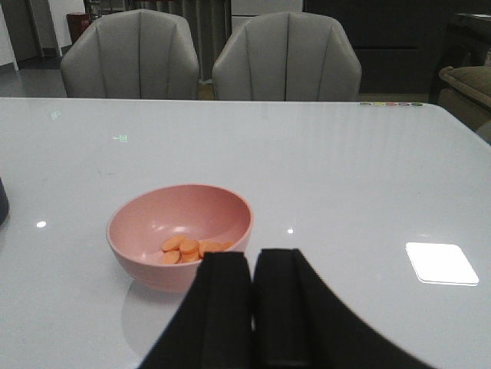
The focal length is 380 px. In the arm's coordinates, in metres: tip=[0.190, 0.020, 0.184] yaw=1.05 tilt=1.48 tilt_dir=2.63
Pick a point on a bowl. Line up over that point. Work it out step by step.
Bowl: pixel (200, 211)
Going straight down, the gripper lands at: (253, 279)
Offset right in the image ~ -0.061 m
Offset up in the image ~ 0.272 m
Image right, in the arm's axes = (cos(yaw), sin(yaw)) = (cos(1.05), sin(1.05)) = (0.498, 0.867)
Image up, in the arm's axes = (-sin(yaw), cos(yaw)) = (-0.867, 0.498)
Move = offset right * image right + offset up * image up = -0.061 * (0.498, 0.867) + 0.272 * (-0.867, 0.498) = (-0.266, 0.083) m
Goal = tip + move = (0.190, 0.020) + (-0.266, 0.083) = (-0.076, 0.103) m
Distance to move = sqrt((-0.266)**2 + 0.083**2) = 0.279 m
Lined up already (within 0.02 m)? 0.279 >= 0.02, so no
